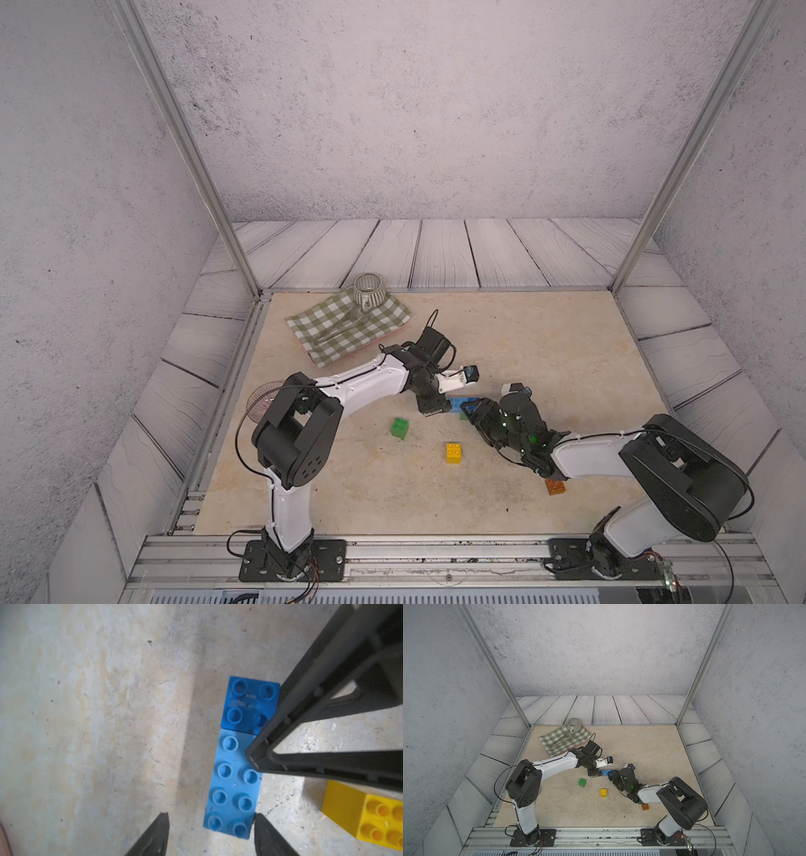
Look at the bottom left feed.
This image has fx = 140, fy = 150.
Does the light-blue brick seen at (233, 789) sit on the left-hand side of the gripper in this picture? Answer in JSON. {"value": false}
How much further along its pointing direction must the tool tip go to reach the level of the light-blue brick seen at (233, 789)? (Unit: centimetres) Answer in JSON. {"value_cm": 0.5}
